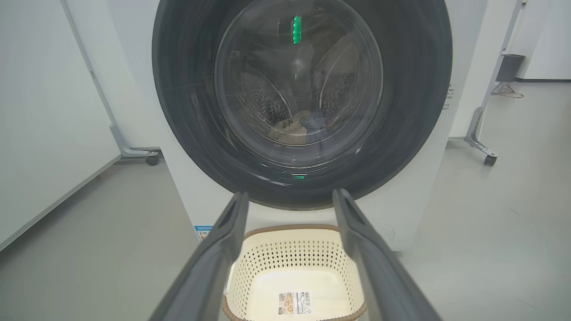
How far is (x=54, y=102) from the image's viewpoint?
2.672 feet

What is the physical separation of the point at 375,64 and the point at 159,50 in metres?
0.359

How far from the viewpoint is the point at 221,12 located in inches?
13.15

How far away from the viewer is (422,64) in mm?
332

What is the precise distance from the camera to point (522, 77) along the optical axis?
234.6 cm

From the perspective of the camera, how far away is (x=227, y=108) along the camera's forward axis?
432 mm

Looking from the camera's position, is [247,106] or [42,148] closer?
[247,106]

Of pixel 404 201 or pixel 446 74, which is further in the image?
pixel 404 201

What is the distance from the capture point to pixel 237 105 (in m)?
0.442

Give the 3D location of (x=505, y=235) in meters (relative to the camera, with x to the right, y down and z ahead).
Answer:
(0.704, 0.206, 0.659)

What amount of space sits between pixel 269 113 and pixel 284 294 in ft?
1.450

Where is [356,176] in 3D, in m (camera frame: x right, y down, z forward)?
(0.144, 0.011, 0.438)

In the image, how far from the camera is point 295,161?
480 mm

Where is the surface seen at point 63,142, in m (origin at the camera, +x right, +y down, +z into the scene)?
(-0.912, -0.118, 0.853)

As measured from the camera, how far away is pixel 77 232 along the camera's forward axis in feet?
2.503

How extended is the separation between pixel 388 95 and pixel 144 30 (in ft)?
1.412

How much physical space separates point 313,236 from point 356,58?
41.1 cm

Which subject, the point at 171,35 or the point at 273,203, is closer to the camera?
the point at 171,35

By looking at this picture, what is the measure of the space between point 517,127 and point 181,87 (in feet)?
6.625

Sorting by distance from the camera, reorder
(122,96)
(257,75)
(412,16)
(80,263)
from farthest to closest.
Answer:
(122,96), (80,263), (257,75), (412,16)

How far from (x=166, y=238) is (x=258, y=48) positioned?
0.667 m

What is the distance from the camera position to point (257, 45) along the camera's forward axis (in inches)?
15.38

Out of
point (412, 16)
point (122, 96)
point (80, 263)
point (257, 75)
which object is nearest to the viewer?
point (412, 16)
